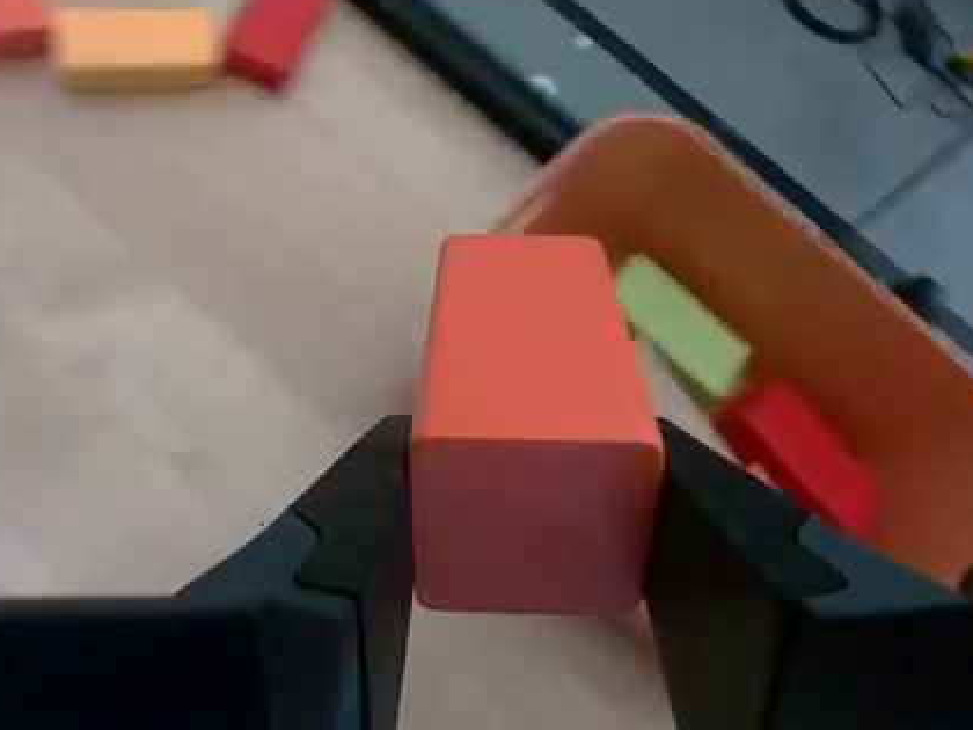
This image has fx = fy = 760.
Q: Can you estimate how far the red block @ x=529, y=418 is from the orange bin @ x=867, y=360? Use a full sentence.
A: The distance from the orange bin to the red block is 0.260 meters.
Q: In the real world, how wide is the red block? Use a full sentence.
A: The red block has a width of 0.028 meters.
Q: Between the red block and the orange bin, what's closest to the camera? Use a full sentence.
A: Of the orange bin and the red block, the one nearer the lens is the red block.
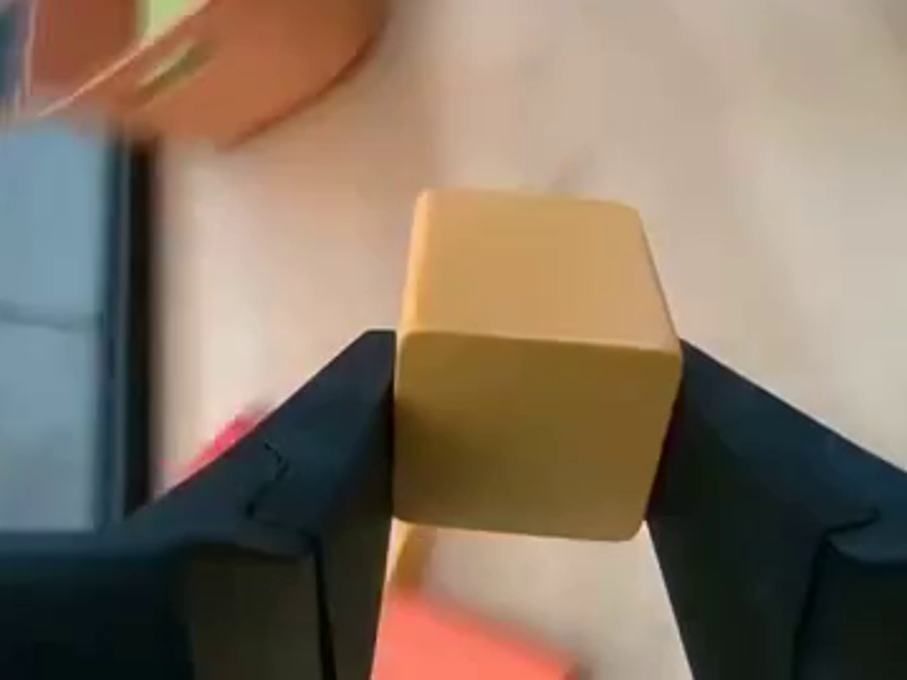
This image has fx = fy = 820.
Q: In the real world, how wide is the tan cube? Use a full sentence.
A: The tan cube has a width of 0.028 meters.
